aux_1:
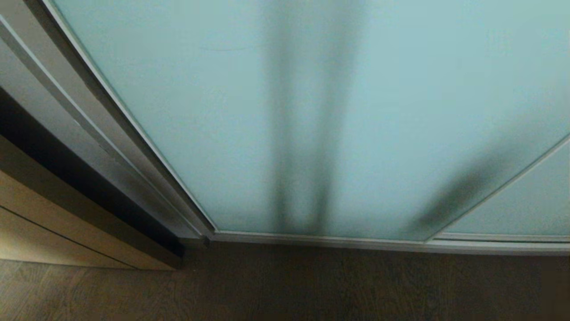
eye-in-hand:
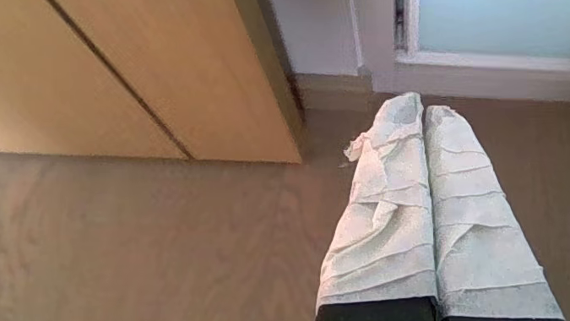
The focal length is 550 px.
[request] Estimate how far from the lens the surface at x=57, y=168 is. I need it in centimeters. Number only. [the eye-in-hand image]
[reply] 81.4
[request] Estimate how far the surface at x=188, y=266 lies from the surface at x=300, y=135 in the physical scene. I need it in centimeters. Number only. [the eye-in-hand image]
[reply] 21.8
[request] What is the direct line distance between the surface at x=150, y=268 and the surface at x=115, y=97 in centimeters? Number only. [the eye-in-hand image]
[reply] 23.9
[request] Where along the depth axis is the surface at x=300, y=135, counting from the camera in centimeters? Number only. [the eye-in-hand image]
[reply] 70.3
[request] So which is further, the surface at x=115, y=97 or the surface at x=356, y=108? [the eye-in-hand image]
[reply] surface at x=356, y=108
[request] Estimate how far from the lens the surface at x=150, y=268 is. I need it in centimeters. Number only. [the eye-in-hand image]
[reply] 73.3
